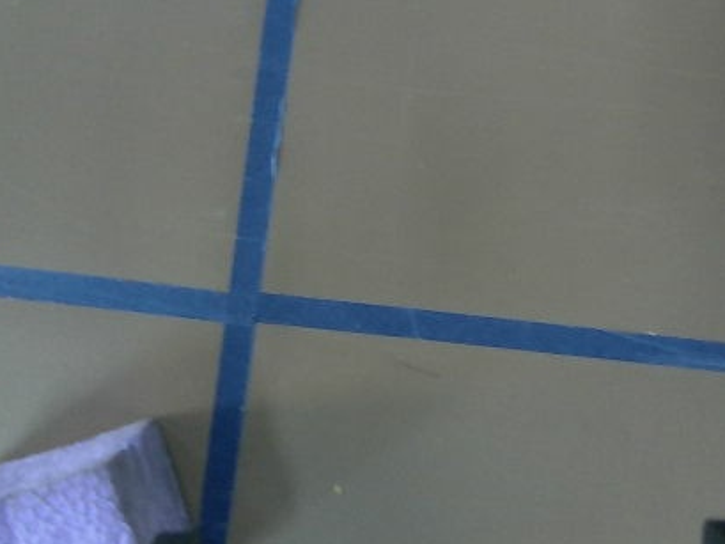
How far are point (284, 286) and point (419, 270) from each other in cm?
4.6

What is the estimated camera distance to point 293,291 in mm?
277

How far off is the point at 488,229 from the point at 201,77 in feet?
0.356

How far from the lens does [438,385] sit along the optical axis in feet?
0.921

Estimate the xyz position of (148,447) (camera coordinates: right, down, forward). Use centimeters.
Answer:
(-7.0, 5.7, 27.1)

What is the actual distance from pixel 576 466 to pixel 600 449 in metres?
0.010

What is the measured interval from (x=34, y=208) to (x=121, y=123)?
0.040 metres

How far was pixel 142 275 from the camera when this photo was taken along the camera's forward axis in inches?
10.82

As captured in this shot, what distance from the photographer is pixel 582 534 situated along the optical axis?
0.287 m

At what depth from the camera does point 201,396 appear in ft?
0.914

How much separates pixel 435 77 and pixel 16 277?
15.4 centimetres

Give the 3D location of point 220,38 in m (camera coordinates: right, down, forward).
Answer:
(-0.047, -0.077, 0.269)

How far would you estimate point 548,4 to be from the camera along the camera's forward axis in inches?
10.67

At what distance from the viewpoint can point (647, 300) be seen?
28.0 cm

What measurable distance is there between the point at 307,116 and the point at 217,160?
0.033m

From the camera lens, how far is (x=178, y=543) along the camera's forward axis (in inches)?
5.55

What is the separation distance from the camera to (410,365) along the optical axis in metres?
0.280

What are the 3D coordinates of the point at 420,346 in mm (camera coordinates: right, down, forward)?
(20, 25, 279)
